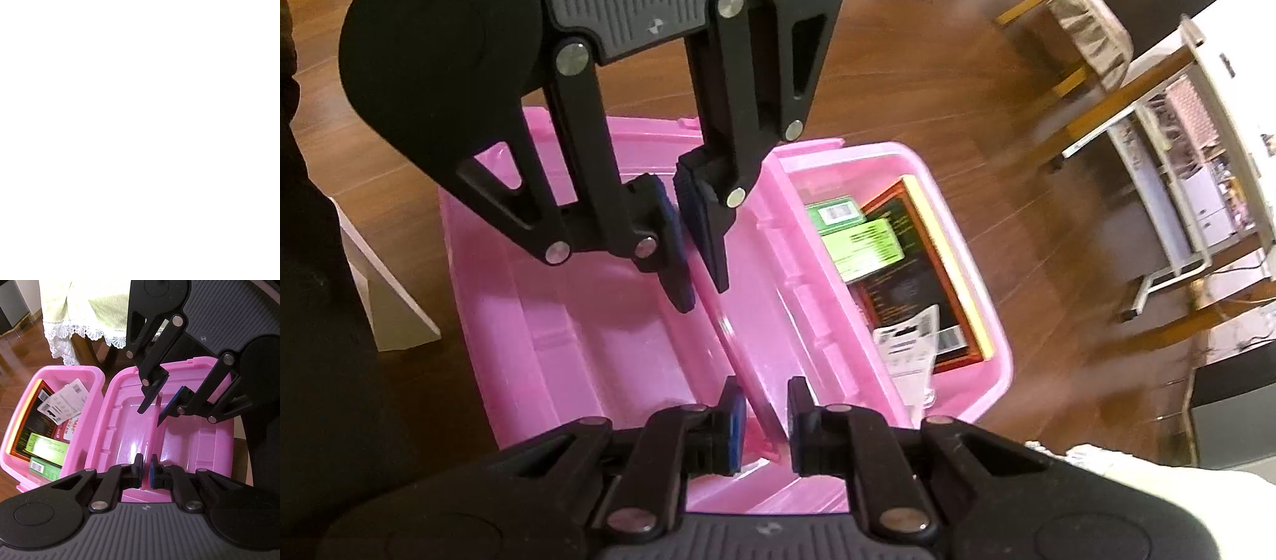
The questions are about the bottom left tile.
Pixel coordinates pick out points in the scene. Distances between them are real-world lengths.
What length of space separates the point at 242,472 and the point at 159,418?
48.2 centimetres

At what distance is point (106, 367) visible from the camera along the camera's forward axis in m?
0.68

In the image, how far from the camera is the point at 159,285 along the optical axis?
67 mm

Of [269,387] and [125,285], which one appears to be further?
[125,285]

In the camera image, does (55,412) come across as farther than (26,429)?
Yes

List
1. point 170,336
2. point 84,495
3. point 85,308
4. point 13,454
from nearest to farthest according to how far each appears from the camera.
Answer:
point 84,495 → point 170,336 → point 13,454 → point 85,308

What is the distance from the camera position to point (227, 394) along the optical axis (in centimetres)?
9.7

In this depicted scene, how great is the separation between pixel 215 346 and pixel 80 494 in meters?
0.11

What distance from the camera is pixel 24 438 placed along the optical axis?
11.01 inches

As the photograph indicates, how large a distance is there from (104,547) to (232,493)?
5.8cm

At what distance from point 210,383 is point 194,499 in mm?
76

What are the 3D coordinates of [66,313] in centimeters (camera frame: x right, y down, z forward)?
(-21.2, -30.0, 34.6)

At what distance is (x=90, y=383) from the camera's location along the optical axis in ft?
0.97

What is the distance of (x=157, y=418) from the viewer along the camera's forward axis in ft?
0.51

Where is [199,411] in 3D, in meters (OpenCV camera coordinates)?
(0.048, -0.007, 0.124)

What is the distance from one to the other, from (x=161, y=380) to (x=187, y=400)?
0.092 ft

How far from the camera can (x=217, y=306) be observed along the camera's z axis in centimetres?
6.0

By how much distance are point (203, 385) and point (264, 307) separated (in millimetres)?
69

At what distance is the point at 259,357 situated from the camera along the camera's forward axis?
2.67 inches

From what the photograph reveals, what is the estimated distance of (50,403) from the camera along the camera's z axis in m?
0.32

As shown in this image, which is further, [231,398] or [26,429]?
[26,429]

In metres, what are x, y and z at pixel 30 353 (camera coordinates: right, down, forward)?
(-0.799, -0.477, 0.895)

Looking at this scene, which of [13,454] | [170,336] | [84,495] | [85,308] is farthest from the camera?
[85,308]
